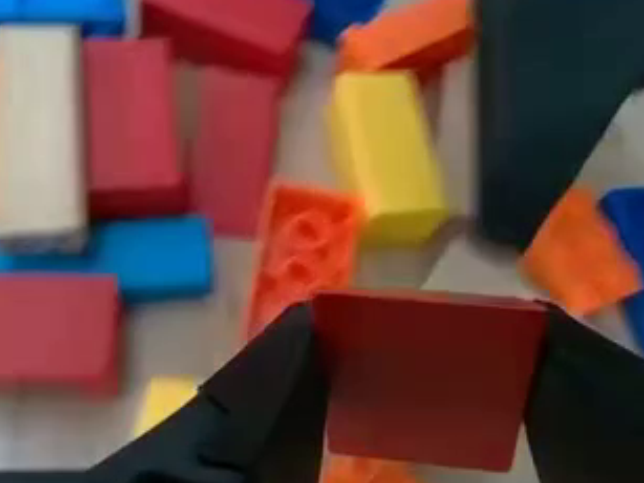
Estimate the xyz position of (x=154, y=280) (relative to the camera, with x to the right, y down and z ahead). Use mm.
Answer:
(-53, 12, 218)

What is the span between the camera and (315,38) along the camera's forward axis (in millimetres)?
288

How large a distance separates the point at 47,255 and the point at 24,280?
1.8 centimetres

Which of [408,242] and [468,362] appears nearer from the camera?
[468,362]

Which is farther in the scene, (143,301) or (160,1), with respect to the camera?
(160,1)

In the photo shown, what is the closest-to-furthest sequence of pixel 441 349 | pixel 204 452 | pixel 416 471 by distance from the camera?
pixel 204 452, pixel 441 349, pixel 416 471

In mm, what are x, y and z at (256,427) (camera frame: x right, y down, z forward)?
(-6, 18, 67)

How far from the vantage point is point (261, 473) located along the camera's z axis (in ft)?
0.20

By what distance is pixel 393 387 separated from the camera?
0.10 meters

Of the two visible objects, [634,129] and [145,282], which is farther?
[634,129]

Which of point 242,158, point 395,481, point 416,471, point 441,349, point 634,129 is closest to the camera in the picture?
point 441,349

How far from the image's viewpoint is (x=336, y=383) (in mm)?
102

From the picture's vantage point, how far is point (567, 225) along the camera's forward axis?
25.5 centimetres

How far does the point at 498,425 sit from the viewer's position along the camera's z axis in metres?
0.10

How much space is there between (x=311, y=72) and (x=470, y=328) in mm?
212

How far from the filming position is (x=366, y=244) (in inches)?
9.87

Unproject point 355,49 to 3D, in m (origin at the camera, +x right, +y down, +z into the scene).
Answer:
(0.013, -0.074, 0.258)

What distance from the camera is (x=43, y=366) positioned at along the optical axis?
0.19 metres

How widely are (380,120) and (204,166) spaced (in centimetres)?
6.6

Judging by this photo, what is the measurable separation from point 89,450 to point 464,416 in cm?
14.3

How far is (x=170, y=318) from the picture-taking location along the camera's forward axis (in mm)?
229

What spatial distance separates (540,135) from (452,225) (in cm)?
15.4
